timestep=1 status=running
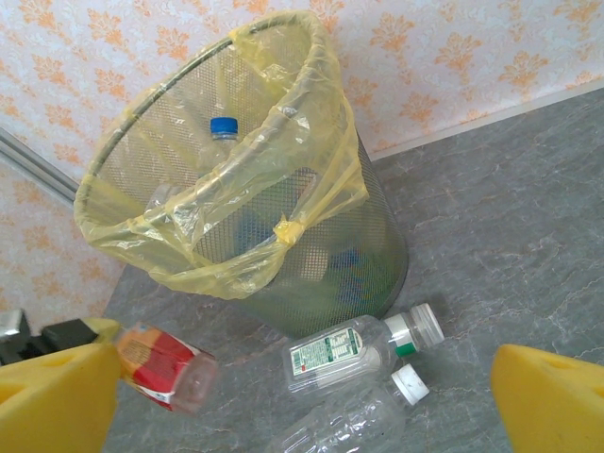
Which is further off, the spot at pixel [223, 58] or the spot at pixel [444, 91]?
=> the spot at pixel [444, 91]
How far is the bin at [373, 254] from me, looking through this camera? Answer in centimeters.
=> 37.3 centimetres
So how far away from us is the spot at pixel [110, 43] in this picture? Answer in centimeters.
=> 54.0 centimetres
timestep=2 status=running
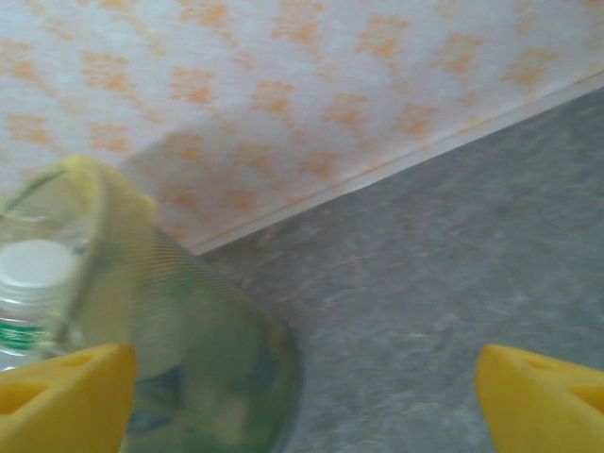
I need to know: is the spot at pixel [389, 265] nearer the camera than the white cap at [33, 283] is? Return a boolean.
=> false
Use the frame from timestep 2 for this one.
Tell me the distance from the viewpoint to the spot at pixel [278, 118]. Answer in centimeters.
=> 47.4 centimetres
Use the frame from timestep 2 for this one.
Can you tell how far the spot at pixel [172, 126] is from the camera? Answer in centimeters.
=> 47.4 centimetres
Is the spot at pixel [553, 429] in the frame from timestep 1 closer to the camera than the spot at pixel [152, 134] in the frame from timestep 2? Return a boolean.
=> true
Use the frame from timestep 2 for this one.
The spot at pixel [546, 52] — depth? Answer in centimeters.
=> 42.7 centimetres
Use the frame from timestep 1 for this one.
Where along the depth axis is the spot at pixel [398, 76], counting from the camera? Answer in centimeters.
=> 53.2 centimetres
